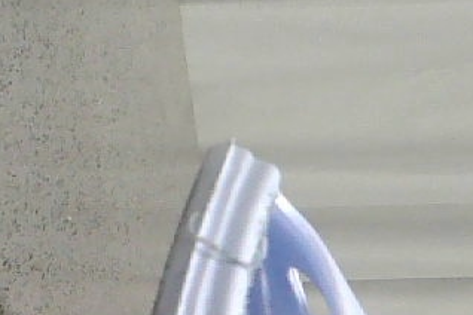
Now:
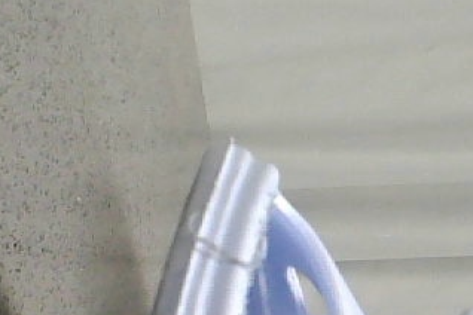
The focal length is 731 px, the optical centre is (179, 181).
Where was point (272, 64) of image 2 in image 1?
[263, 84]
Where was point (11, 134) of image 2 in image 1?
[2, 153]
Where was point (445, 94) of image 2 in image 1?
[433, 116]
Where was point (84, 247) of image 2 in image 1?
[73, 265]
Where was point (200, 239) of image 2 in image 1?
moved
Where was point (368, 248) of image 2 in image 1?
[356, 268]
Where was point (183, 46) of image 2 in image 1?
[175, 66]
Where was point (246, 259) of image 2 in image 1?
moved
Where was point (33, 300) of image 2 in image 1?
out of view
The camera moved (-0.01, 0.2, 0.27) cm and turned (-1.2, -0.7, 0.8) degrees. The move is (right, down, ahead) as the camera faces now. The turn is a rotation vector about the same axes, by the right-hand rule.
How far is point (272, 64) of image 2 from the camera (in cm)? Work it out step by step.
In image 1: (263, 84)
Lens distortion: small
Corrected for the turn = (263, 84) rotated by (1.2, 0.7, -0.8) degrees = (271, 67)
Parallax in y = 67 - 64 = 3 px, too small to triangulate
Depth ≈ 69.0 cm
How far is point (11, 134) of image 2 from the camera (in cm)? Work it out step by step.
In image 1: (2, 153)
Lens distortion: small
Corrected for the turn = (2, 153) rotated by (1.2, 0.7, -0.8) degrees = (11, 140)
Parallax in y = 140 - 134 = 6 px, too small to triangulate
Depth ≈ 30.5 cm
